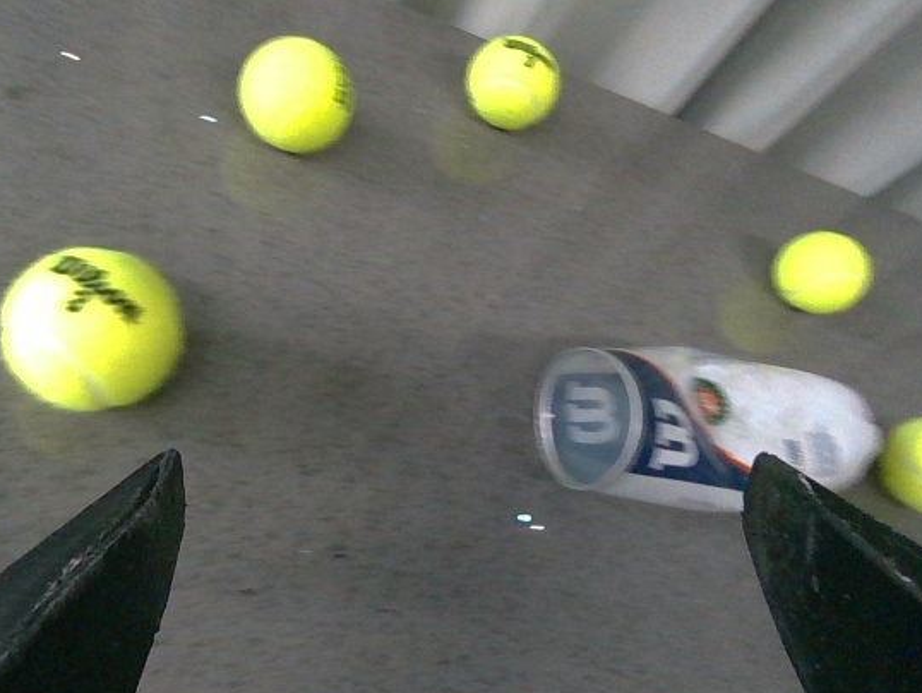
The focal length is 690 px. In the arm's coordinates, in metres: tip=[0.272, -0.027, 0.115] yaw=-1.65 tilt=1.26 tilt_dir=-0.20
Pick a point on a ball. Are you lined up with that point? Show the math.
Ball: at (89, 318)
Going straight down, the gripper lands: below the image
Error right in the image ≈ -0.078 m
Error up in the image ≈ 0.122 m
Image right, in the arm's axes = (cos(yaw), sin(yaw)) = (cos(-1.65), sin(-1.65)) = (-0.079, -0.997)
Image up, in the arm's axes = (-sin(yaw), cos(yaw)) = (0.997, -0.079)
Move = error right × image right + error up × image up = -0.078 × (-0.079, -0.997) + 0.122 × (0.997, -0.079) = (0.128, 0.068) m
New position = tip + move = (0.272, -0.027) + (0.128, 0.068) = (0.400, 0.041) m
Length of the move = √(0.128² + 0.068²) = 0.145 m
Lined up (within 0.02 m)? 0.145 ≥ 0.02, so no
